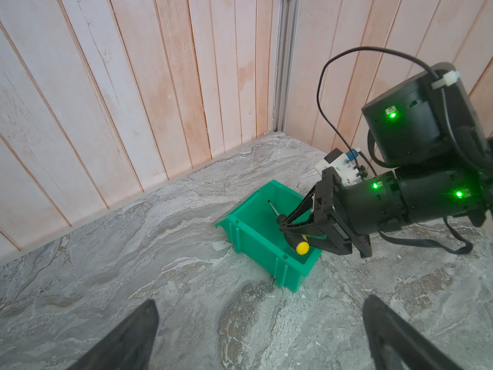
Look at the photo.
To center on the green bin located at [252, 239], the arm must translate left.
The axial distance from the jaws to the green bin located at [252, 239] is 17.7 cm.
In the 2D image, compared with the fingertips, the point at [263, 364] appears lower.
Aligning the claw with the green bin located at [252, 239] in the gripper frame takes 1.5 cm left and 11.6 cm down.
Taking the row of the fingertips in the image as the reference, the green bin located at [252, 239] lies above it.
